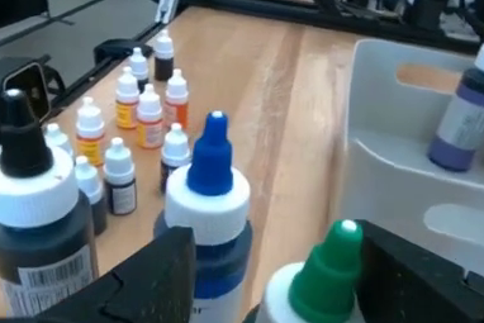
The purple bottle seen at <471, 95> is out of line with the gripper, and to fix that it must be moved in the image to the left.
The horizontal direction the purple bottle seen at <471, 95> must move in the image to reach the green-topped bottle seen at <318, 308> is left.
toward the green-topped bottle seen at <318, 308>, the camera-relative depth direction for the purple bottle seen at <471, 95>: closer
The position of the purple bottle seen at <471, 95>, relative to the blue bottle seen at <209, 247> in the camera's left/right, up/down and forward/back directions, is 0.182 m to the right, 0.077 m up and 0.168 m forward.
